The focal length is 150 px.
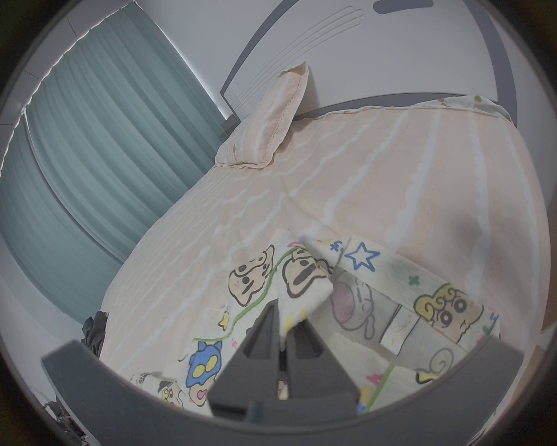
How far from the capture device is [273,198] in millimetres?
245

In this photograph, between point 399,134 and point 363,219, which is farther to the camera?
point 399,134

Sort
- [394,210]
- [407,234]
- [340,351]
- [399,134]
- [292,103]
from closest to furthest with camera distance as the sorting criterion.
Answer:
[340,351] → [407,234] → [394,210] → [399,134] → [292,103]

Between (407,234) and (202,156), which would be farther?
(202,156)

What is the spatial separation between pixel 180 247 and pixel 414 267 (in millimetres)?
423

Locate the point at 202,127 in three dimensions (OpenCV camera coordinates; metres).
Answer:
(-0.735, -0.927, 1.206)

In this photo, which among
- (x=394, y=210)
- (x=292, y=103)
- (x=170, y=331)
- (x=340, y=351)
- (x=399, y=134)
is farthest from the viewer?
(x=292, y=103)

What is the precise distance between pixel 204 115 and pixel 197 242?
1.50 metres

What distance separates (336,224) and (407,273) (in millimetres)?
80

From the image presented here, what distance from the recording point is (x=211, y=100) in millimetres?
1118

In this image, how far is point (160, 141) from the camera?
3.343ft

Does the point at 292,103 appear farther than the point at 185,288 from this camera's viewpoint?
Yes

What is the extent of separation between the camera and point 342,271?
0.11m

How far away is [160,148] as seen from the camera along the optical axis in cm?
103.9

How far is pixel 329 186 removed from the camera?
7.64 inches

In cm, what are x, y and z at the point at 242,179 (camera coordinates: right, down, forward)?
(-9.8, -12.4, 40.3)

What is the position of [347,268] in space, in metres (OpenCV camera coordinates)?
(0.056, 0.036, 0.111)

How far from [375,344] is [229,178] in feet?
1.73

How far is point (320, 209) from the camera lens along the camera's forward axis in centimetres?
17.4

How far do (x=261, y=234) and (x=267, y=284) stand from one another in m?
0.11

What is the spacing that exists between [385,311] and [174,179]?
5.266 ft

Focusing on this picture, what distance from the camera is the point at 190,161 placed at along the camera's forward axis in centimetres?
124.6

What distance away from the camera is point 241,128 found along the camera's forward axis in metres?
0.67
